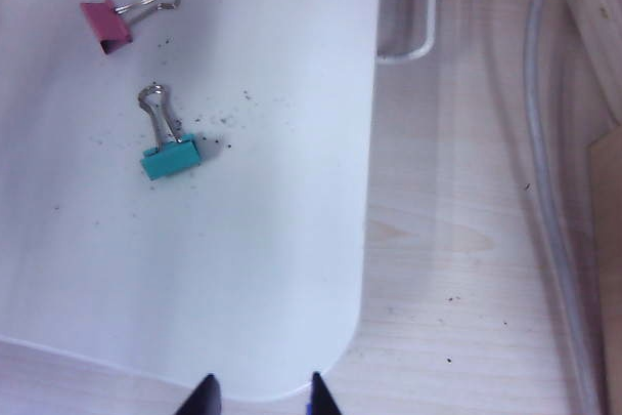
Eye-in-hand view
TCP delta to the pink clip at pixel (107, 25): Left 10cm, up 3cm, forward 19cm
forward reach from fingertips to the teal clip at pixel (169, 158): 13cm
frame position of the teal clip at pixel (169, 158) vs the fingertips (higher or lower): Higher
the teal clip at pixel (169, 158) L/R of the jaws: Left
